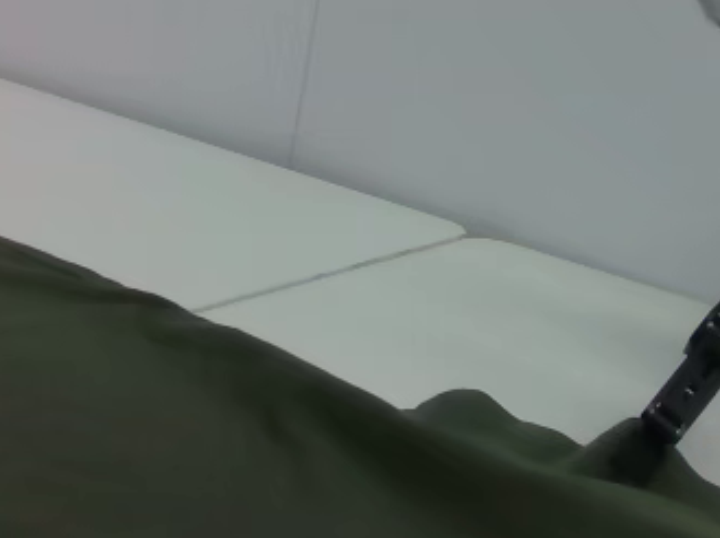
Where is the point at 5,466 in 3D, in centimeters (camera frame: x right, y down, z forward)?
(-12.9, 7.2, 49.2)

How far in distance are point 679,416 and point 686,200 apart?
366 millimetres

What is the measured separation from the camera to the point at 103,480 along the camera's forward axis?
497 millimetres

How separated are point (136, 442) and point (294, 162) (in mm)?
583

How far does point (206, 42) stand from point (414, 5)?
20.1cm

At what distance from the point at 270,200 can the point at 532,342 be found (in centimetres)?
28.3

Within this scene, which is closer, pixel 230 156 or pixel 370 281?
pixel 370 281

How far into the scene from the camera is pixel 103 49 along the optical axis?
1169 mm

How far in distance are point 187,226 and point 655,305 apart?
1.037 feet

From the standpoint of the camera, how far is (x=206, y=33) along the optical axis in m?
1.11

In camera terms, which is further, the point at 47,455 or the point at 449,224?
the point at 449,224

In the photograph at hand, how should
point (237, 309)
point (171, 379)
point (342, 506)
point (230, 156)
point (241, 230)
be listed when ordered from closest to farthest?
1. point (342, 506)
2. point (171, 379)
3. point (237, 309)
4. point (241, 230)
5. point (230, 156)

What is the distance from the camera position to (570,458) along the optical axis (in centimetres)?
57.6

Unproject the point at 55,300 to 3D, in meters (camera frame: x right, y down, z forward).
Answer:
(-0.151, 0.016, 0.668)

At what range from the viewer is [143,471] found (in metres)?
0.51

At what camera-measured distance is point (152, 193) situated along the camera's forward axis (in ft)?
3.03

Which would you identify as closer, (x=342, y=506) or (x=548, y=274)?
(x=342, y=506)

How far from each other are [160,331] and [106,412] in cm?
9.9

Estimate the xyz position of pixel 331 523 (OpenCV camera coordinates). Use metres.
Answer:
(-0.010, 0.093, 0.492)

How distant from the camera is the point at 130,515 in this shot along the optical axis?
1.556 feet

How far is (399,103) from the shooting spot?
1.03 metres

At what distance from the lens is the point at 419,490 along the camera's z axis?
0.53m

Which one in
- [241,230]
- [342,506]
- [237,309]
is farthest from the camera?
[241,230]
